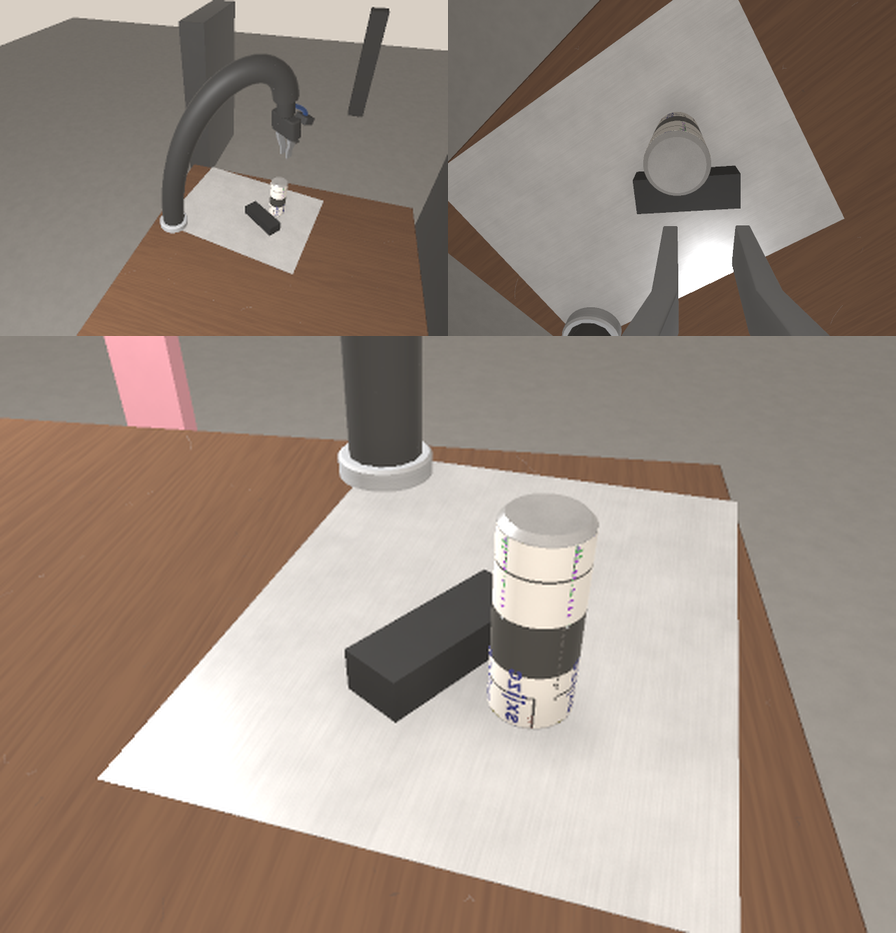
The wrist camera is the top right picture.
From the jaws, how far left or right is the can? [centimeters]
left 1.0 cm
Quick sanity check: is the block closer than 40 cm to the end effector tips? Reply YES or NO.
YES
